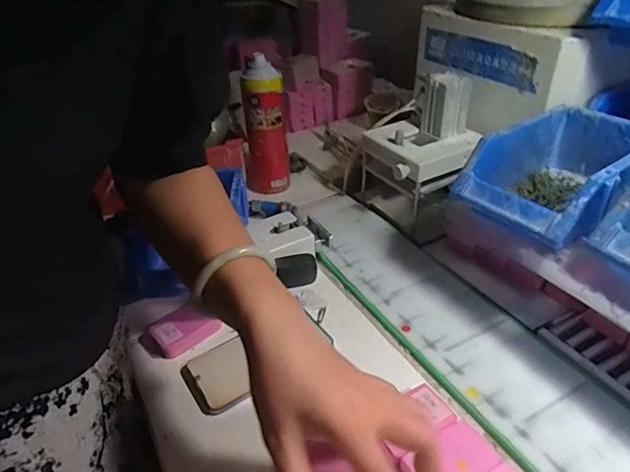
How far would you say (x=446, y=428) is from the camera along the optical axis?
16.05 inches

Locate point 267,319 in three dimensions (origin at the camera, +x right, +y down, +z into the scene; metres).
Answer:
(-0.032, 0.055, 0.312)

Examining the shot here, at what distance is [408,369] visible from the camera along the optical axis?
1.598 ft

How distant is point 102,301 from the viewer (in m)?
0.364

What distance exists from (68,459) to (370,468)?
234 mm

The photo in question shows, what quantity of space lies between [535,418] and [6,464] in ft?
1.373

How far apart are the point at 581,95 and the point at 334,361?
47.9cm

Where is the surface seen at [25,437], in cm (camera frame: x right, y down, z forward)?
(-20.4, 14.3, 32.3)

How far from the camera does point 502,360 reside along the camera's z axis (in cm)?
48.1

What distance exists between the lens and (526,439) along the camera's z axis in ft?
1.349

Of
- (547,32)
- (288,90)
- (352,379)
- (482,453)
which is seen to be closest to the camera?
(352,379)

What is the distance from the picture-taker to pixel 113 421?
0.413 metres

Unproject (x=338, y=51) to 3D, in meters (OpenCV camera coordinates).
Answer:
(0.048, -0.389, 0.997)

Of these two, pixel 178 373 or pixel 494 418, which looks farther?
pixel 178 373

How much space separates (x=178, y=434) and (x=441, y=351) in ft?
0.892

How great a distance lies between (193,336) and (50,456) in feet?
0.634

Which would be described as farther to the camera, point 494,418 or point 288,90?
point 288,90

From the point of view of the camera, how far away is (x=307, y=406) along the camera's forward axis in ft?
0.926

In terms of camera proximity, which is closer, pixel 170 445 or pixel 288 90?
pixel 170 445

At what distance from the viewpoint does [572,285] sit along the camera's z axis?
426mm

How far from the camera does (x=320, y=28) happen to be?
37.19 inches

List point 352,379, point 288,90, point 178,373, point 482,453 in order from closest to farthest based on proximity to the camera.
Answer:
point 352,379
point 482,453
point 178,373
point 288,90

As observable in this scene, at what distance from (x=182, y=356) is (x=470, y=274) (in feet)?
1.175
